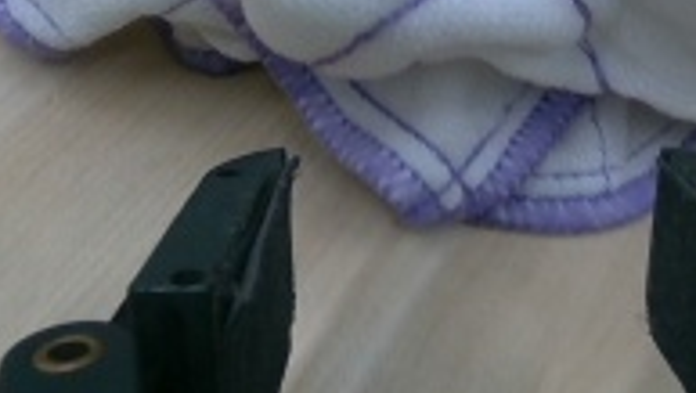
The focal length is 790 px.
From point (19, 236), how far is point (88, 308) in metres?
0.019

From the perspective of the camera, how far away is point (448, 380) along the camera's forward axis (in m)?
0.125

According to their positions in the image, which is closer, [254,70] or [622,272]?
[622,272]

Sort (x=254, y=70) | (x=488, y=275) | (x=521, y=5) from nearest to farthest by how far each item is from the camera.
(x=521, y=5)
(x=488, y=275)
(x=254, y=70)

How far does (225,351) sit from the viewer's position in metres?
0.073

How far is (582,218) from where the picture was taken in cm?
14.0

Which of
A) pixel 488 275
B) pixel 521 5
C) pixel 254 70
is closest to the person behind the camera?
pixel 521 5

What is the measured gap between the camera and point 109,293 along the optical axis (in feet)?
0.430

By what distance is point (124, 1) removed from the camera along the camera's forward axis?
0.463 ft

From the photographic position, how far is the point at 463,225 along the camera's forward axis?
0.460 feet

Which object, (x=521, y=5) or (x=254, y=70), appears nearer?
(x=521, y=5)

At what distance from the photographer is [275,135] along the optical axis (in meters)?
0.150

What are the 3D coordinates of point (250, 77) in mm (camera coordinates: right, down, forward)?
(-19, -24, 157)

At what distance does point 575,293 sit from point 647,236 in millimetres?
20

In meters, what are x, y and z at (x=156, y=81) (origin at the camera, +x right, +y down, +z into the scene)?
(-0.037, -0.023, 0.155)

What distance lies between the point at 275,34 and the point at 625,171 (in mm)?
73

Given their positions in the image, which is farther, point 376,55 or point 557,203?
point 557,203

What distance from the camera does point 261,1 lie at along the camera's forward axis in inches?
4.27

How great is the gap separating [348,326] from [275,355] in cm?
3.9

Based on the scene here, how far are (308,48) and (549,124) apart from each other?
1.97 inches

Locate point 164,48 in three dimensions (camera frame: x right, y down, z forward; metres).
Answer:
(-0.037, -0.030, 0.160)

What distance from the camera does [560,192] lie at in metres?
0.142

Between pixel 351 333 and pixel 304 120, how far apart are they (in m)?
0.044
